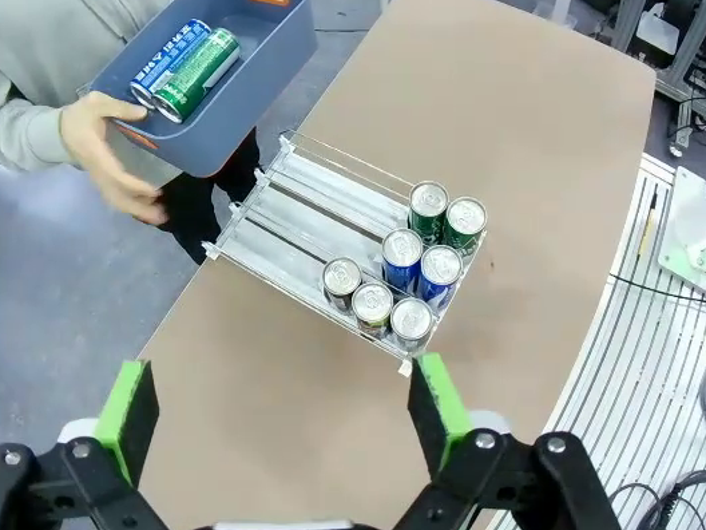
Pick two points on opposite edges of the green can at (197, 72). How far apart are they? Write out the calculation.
Real size ~ 13.8 cm
Edge pixels: (163, 114), (231, 33)
Size in the image = sqrt((231 - 163)**2 + (114 - 33)**2) = 106 px
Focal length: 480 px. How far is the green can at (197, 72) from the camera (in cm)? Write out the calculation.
Distance from the camera = focal length * real size / size in the image = 480 * 13.8 / 106 = 62.5 cm
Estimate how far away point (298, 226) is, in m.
0.78
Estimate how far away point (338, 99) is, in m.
0.87
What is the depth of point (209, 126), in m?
0.53
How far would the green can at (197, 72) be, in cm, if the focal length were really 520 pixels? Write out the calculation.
Distance from the camera = focal length * real size / size in the image = 520 * 13.8 / 106 = 67.7 cm
